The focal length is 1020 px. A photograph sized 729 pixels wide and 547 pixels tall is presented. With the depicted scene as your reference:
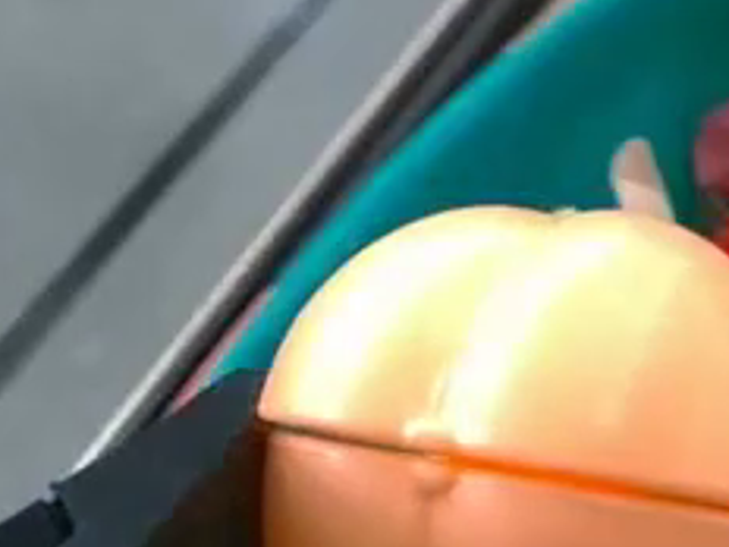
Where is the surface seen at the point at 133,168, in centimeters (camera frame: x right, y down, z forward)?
(-40.0, -18.5, 180.9)

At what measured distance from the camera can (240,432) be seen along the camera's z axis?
0.092 meters

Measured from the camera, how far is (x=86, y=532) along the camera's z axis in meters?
0.072

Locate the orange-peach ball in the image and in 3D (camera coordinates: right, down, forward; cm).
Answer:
(554, 488), at (1.4, 1.6, 7.5)

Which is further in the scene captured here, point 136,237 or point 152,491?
point 136,237

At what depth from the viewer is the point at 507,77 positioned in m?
0.210

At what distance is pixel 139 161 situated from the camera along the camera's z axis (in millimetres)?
1816

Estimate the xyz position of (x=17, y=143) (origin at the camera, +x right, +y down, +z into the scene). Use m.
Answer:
(-0.659, -0.251, 1.985)

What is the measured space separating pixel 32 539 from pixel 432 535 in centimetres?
2.9

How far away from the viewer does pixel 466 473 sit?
0.078 meters

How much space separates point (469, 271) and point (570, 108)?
0.147 metres

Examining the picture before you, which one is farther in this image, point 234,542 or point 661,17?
point 661,17

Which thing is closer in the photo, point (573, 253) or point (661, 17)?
point (573, 253)

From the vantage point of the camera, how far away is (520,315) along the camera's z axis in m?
0.082

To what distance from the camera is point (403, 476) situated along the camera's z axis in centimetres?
8.0

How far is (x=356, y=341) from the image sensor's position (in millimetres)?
86

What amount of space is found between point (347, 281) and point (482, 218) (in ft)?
0.045
